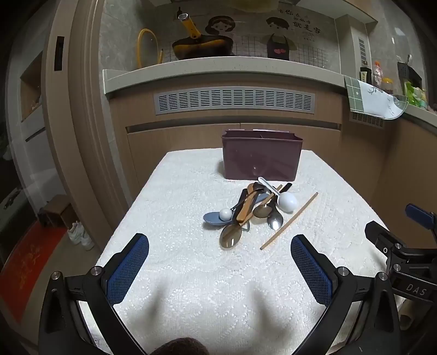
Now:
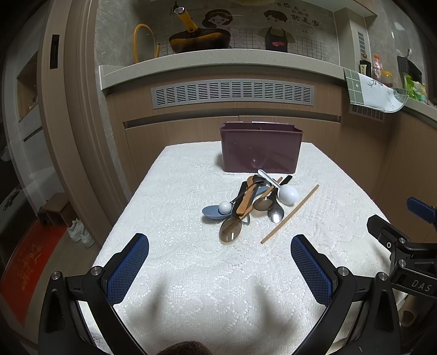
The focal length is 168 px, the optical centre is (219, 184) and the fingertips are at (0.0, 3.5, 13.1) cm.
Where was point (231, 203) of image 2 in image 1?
[231, 210]
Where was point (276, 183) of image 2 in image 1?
[276, 191]
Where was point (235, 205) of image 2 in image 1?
[235, 212]
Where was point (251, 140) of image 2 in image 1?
[252, 147]
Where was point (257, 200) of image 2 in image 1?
[257, 207]
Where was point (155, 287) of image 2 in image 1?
[156, 291]
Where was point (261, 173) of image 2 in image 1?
[261, 181]
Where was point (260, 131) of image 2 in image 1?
[260, 139]
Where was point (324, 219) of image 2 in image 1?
[323, 226]
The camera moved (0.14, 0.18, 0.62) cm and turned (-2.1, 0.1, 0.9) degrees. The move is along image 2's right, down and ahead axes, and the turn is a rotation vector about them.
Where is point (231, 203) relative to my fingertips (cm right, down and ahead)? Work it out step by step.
Same point in image 1: (231, 210)
Lens distortion: small
Corrected for the turn = (231, 210) rotated by (2.1, -0.1, -0.9) degrees = (231, 204)
Disparity in y = 204 - 203 = 1 px, too small to triangulate
Depth ≈ 28.2 cm
Right of the camera = (x - centre x) * depth / focal length = (231 - 219) * 28.2 / 168 = 2.0 cm
Down from the camera = (y - centre y) * depth / focal length = (203 - 184) * 28.2 / 168 = 3.2 cm
Offset = (right, down, depth) - fingertips = (2.0, 3.2, 28.2) - (0.0, 3.5, 13.1) = (2.0, -0.3, 15.1) cm
Would the fingertips close on that exact spot? no
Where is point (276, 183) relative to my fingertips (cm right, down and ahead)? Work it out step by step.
Same point in image 1: (276, 191)
Lens distortion: small
Corrected for the turn = (276, 191) rotated by (2.1, -0.1, -0.9) degrees = (276, 184)
Disparity in y = 184 - 183 = 1 px, too small to triangulate
Depth ≈ 32.5 cm
Right of the camera ≈ 11.6 cm
Down from the camera ≈ -0.1 cm
Offset = (right, down, depth) - fingertips = (11.6, -0.1, 32.5) - (0.0, 3.5, 13.1) = (11.6, -3.6, 19.4) cm
Would the fingertips close on that exact spot? no
